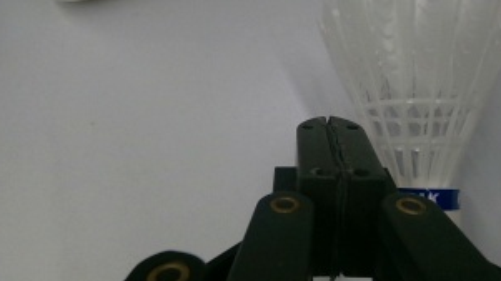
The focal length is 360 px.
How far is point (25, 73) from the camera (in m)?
0.17
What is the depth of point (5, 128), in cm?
16.1
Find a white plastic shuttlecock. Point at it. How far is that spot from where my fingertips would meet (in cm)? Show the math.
Where the fingertips would meet: at (319, 140), depth ≈ 11.2 cm
White plastic shuttlecock: at (416, 35), depth ≈ 10.1 cm
Forward = object depth - fingertip depth = 10.1 - 11.2 = -1.1 cm
Right of the fingertips ≈ 2.6 cm
Down from the fingertips ≈ -3.0 cm
Total distance = sqrt(forward^2 + right^2 + down^2) = sqrt((-1.1)^2 + 2.6^2 + (-3.0)^2) = 4.1 cm
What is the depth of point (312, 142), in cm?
8.9
